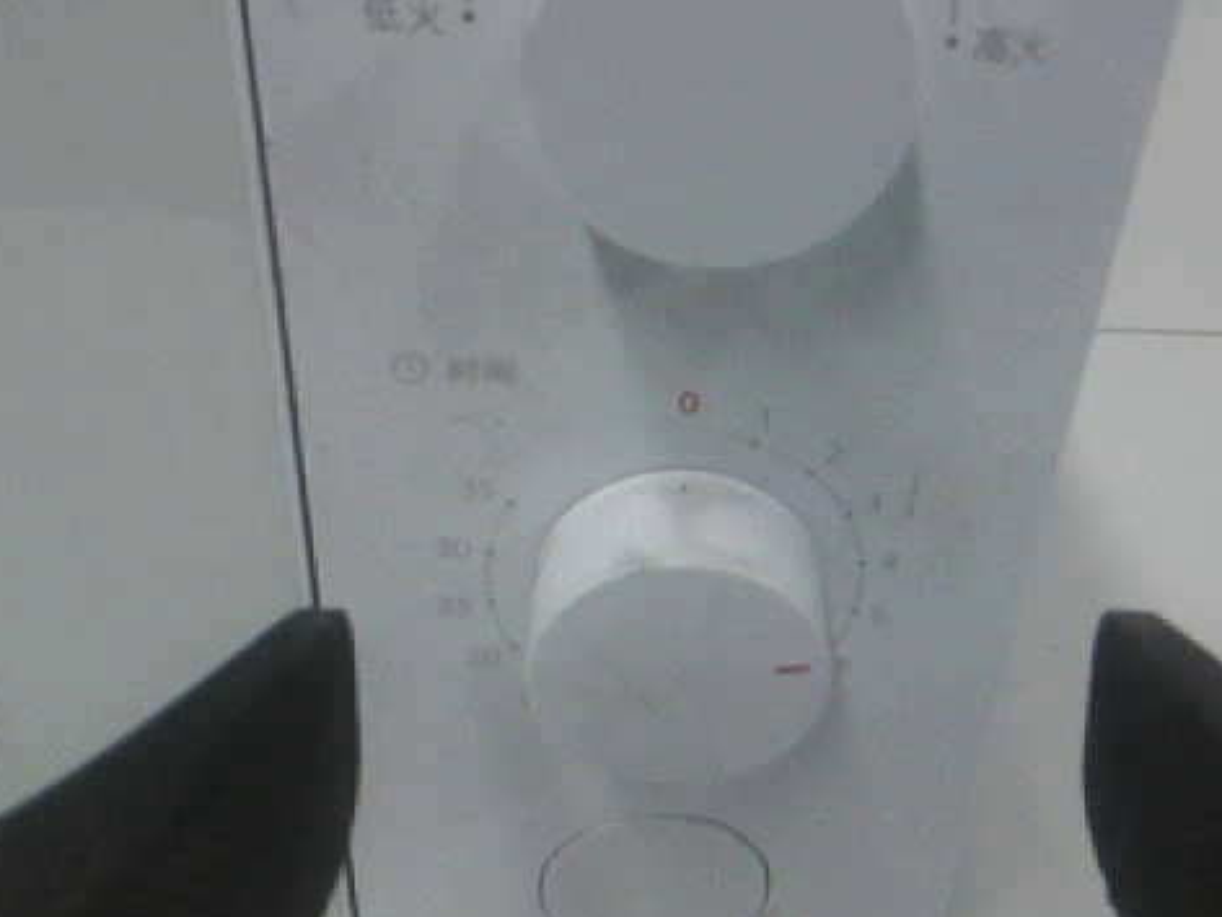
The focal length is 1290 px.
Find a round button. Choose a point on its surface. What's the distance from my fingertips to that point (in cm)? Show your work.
Where the fingertips would meet: at (731, 698), depth ≈ 12.0 cm
Round button: at (656, 887), depth ≈ 20.0 cm
Ahead = object depth − fingertip depth = 20.0 − 12.0 = 8.0 cm
Right of the fingertips ≈ -1.1 cm
Down from the fingertips ≈ 4.9 cm
Distance = √(ahead² + right² + down²) = √(8.0² + (-1.1)² + 4.9²) = 9.4 cm
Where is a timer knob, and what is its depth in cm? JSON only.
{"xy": [679, 630], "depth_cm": 15.0}
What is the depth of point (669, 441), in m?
0.156
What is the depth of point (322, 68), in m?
0.131
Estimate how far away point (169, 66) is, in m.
0.131
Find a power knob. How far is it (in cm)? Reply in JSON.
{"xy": [723, 50], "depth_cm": 11.4}
